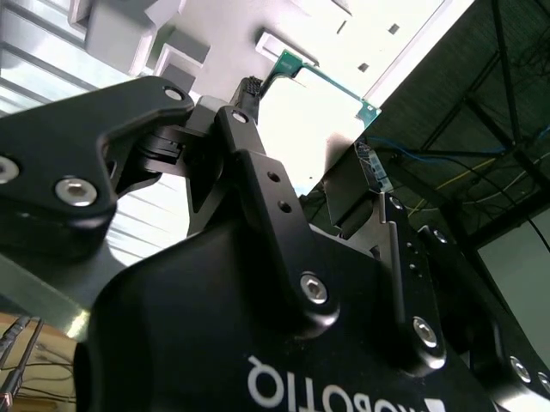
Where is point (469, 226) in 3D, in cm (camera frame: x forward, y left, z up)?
(163.8, -95.2, -10.3)

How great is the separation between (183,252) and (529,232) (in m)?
1.605

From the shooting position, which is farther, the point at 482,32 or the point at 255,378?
the point at 482,32

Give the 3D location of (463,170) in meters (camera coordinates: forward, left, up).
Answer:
(1.436, -0.809, 0.147)

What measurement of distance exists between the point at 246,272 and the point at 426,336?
4.4 cm

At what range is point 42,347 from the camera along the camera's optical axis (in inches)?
38.61

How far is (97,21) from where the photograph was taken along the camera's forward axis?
0.541 ft

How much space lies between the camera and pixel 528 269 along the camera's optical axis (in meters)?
1.244

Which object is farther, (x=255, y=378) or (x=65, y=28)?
(x=65, y=28)

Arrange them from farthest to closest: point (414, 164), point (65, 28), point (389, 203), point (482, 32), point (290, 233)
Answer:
point (414, 164)
point (482, 32)
point (65, 28)
point (389, 203)
point (290, 233)

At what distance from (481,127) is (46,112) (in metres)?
1.524

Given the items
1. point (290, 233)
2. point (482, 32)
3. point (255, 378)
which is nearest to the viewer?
point (255, 378)

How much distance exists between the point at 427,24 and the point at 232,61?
0.577ft

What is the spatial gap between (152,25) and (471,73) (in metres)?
1.294

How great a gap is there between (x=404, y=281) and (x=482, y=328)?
0.112 feet

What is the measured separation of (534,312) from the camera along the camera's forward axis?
117.4cm

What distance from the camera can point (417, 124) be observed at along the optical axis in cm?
130.0

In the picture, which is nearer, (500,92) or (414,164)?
(500,92)

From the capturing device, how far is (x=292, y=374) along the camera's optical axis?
0.062 meters

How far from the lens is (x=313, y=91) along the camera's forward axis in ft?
0.472

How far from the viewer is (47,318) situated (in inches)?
2.45

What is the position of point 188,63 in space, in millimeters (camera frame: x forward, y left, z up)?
(311, 77, 130)

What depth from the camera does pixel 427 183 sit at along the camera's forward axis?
4.855ft
